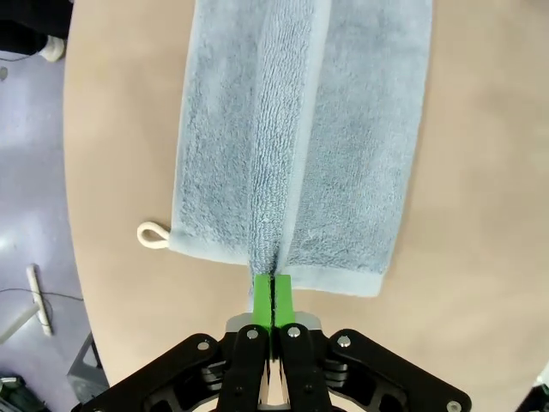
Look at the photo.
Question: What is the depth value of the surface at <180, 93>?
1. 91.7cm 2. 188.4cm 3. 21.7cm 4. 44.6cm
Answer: 3. 21.7cm

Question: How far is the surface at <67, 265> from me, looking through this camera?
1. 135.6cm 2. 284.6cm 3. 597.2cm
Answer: 1. 135.6cm

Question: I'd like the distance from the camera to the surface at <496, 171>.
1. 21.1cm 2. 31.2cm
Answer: 1. 21.1cm

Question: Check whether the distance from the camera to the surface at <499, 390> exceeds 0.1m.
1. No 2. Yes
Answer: 2. Yes

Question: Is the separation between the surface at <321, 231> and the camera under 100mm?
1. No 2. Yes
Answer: 1. No

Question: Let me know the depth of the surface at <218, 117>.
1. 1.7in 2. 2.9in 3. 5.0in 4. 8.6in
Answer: 4. 8.6in

